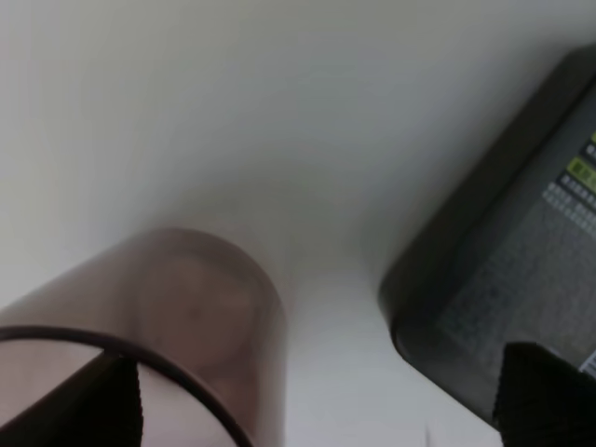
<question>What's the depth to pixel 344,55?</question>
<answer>About 0.166 m</answer>
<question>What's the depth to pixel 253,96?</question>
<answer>About 0.169 m</answer>
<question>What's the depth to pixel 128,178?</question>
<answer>About 0.173 m</answer>
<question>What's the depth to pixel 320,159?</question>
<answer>About 0.171 m</answer>
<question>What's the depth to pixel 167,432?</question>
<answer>About 0.185 m</answer>
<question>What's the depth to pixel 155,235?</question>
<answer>About 0.177 m</answer>
